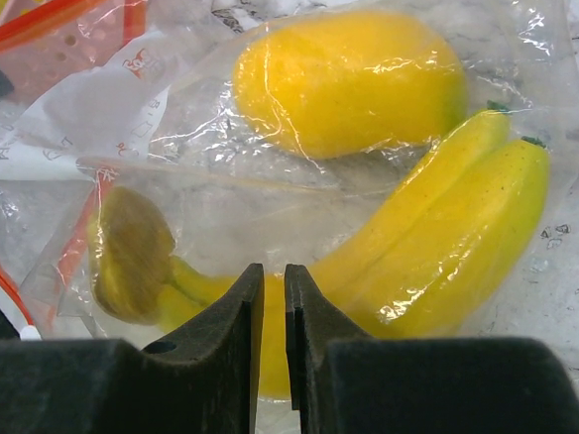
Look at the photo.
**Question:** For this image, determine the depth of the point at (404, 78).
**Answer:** The camera sees the point at (404, 78) at a depth of 15.4 centimetres.

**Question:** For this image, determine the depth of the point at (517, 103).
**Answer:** The camera sees the point at (517, 103) at a depth of 18.4 centimetres.

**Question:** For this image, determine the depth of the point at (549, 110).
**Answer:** The camera sees the point at (549, 110) at a depth of 17.7 centimetres.

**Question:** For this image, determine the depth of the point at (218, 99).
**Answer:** The camera sees the point at (218, 99) at a depth of 26.9 centimetres.

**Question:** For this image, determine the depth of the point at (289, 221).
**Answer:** The camera sees the point at (289, 221) at a depth of 23.0 centimetres.

